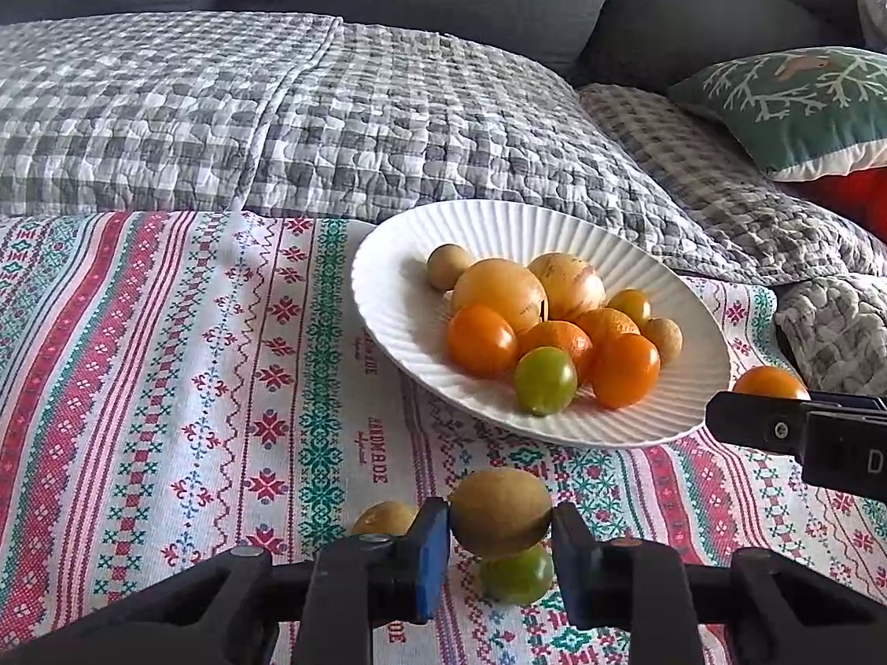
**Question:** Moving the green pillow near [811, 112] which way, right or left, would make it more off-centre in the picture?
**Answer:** right

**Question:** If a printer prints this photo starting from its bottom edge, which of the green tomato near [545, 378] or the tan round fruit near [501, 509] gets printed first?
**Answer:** the tan round fruit

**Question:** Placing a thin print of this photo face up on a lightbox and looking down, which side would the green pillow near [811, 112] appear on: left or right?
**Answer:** right

